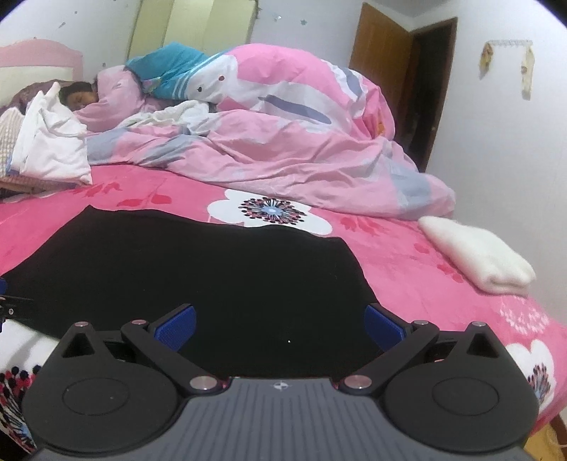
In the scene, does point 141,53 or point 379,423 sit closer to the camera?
point 379,423

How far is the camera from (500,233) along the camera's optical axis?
1.138 metres

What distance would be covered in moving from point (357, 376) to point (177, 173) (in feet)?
2.215

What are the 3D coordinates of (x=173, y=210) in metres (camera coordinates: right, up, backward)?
(-0.205, 0.065, -0.473)

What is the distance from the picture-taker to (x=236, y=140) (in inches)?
26.83

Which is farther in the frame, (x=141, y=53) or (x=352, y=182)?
(x=141, y=53)

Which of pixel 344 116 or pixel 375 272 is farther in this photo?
pixel 344 116

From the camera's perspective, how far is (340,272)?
36.8 centimetres

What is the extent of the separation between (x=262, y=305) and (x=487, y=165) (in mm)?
1722

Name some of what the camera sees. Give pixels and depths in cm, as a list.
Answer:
- pink duvet [266,142]: 67.9 cm
- brown door [408,71]: 212.8 cm
- black garment [213,270]: 31.6 cm

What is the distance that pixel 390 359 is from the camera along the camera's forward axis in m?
0.068

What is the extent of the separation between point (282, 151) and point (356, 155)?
0.205m

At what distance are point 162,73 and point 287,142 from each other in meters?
0.641

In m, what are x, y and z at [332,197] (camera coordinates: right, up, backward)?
(0.121, 0.113, -0.621)

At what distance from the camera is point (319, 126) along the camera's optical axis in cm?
70.3

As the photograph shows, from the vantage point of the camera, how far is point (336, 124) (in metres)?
0.819

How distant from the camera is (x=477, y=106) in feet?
4.174

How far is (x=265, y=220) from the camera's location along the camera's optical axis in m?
0.501
